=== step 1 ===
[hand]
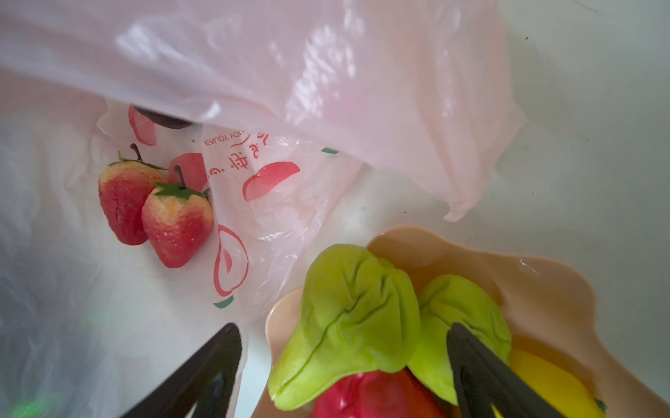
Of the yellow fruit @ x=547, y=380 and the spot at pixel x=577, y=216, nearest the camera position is the yellow fruit @ x=547, y=380.
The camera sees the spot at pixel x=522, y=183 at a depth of 0.200 m.
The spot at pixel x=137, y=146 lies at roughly 0.251 m from the camera.
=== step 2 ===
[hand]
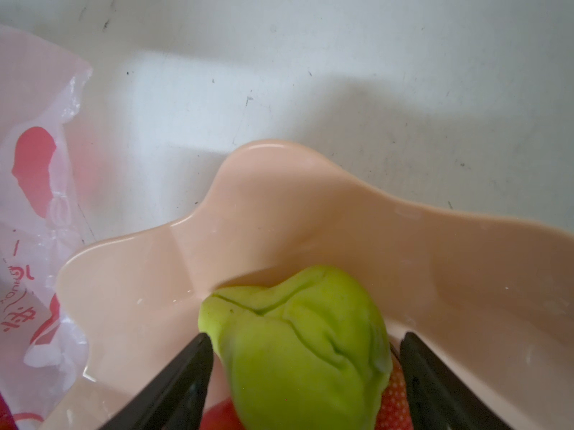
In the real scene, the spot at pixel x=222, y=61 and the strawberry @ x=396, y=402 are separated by 0.197 m, point to point.
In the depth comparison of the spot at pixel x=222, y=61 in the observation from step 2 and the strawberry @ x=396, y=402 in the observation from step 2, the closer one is the strawberry @ x=396, y=402 in the observation from step 2.
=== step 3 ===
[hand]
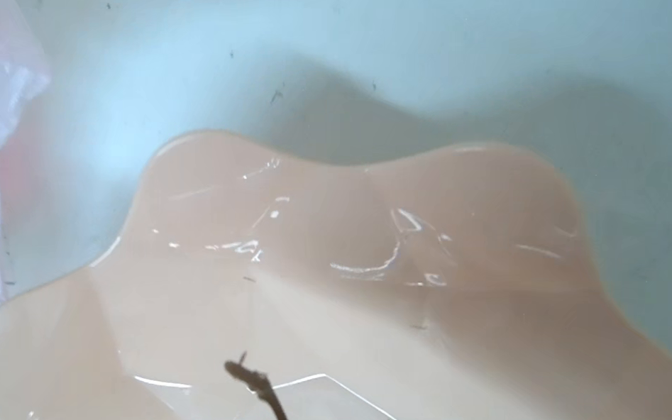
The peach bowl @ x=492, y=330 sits 0.167 m from the camera.
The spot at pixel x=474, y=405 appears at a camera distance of 0.179 m.
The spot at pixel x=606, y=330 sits 0.151 m from the camera.
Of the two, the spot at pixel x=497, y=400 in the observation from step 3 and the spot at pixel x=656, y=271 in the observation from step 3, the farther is the spot at pixel x=656, y=271 in the observation from step 3.
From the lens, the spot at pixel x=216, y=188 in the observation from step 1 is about 0.216 m away.
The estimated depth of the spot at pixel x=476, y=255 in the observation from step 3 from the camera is 0.158 m.
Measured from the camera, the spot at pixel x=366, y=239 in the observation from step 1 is 0.215 m away.
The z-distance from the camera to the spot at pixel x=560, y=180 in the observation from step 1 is 0.195 m.
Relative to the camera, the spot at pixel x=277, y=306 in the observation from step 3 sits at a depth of 0.188 m.
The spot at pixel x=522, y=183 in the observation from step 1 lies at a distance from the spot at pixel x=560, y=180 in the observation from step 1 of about 0.029 m.
